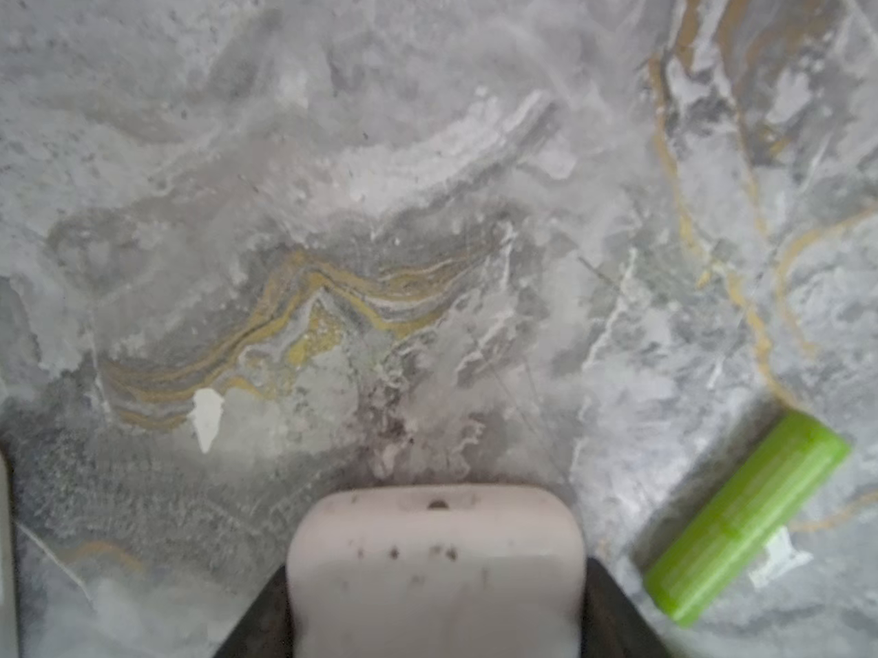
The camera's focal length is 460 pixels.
(1) Give a pixel on the green battery, and its distance along the optical axis in centimeters.
Solution: (745, 517), 8.3 centimetres
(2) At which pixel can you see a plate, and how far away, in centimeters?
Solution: I can't spot any plate.
(3) Where in the image can you see the marble table?
Solution: (361, 149)
